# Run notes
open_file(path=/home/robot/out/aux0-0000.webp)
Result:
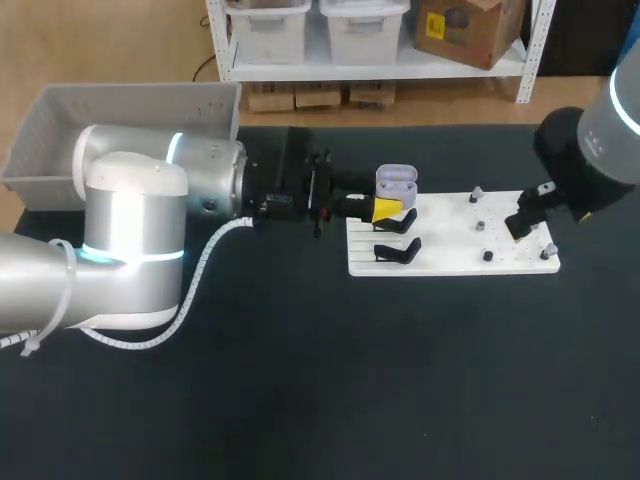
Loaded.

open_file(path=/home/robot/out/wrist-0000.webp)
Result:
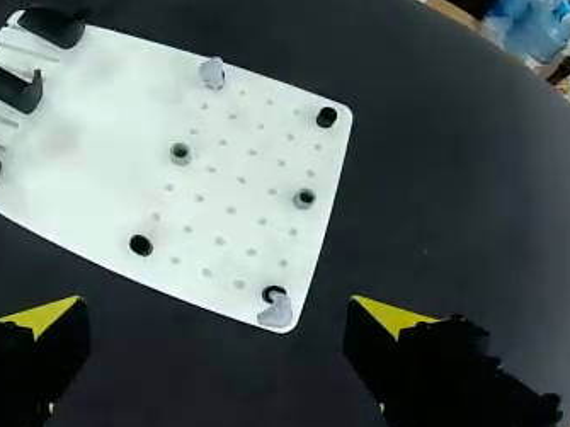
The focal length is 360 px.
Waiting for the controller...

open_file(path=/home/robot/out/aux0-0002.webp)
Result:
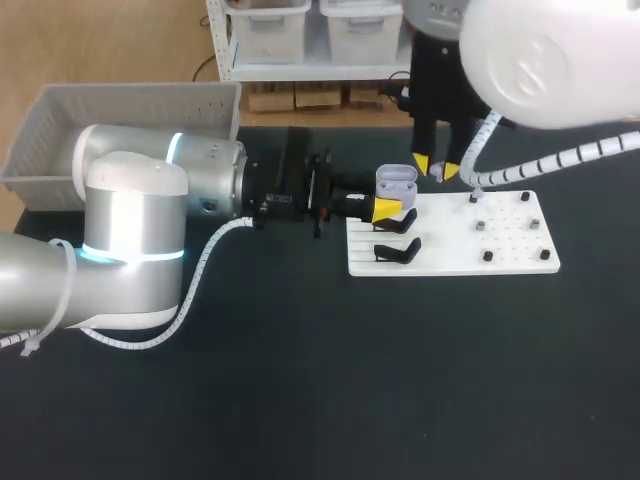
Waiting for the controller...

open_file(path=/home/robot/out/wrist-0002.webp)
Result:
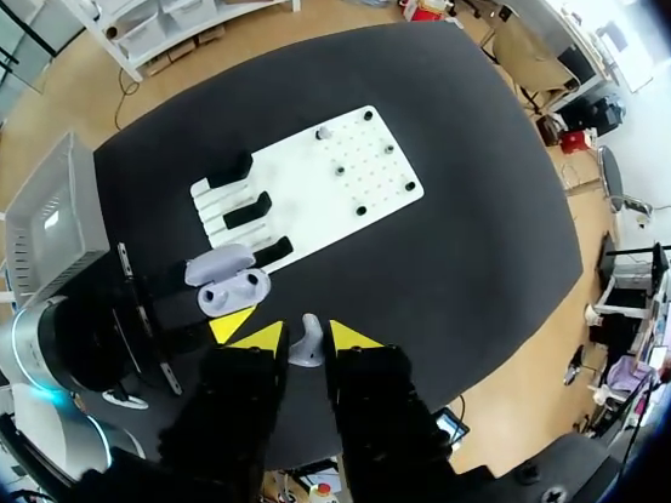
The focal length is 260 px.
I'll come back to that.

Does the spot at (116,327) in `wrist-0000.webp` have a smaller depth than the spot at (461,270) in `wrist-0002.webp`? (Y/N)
Y

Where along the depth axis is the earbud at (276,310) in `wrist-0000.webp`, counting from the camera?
17.2 cm

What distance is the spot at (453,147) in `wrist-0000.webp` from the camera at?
27.1 cm

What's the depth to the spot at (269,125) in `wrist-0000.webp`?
23.2 cm

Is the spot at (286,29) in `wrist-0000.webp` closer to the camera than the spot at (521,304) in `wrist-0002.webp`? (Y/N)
Y

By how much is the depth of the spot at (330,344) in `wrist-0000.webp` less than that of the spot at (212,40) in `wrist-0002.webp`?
83.7 cm

